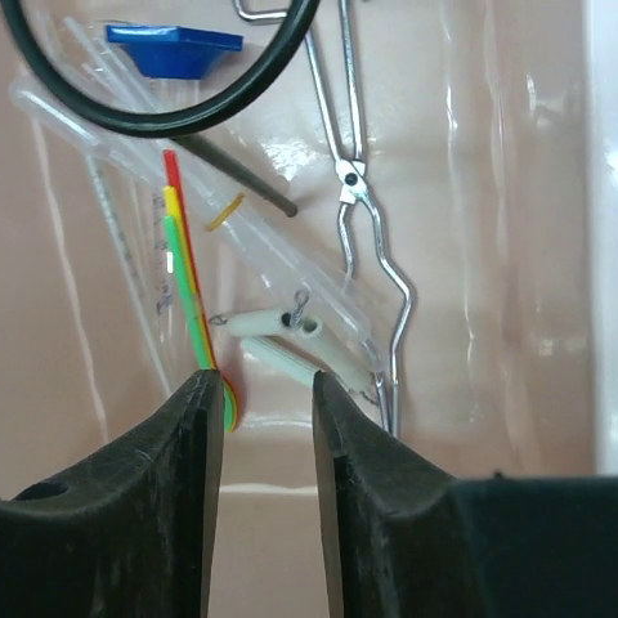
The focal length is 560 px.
1. Is the metal tweezers at <349, 166> further left than the gripper is?
no
2. Is the blue cap at <175, 52> further left than the gripper is?
yes
3. In the approach direction, what's the distance between the fingertips and the blue cap at <175, 52> (cm)? Digits only.
12.4
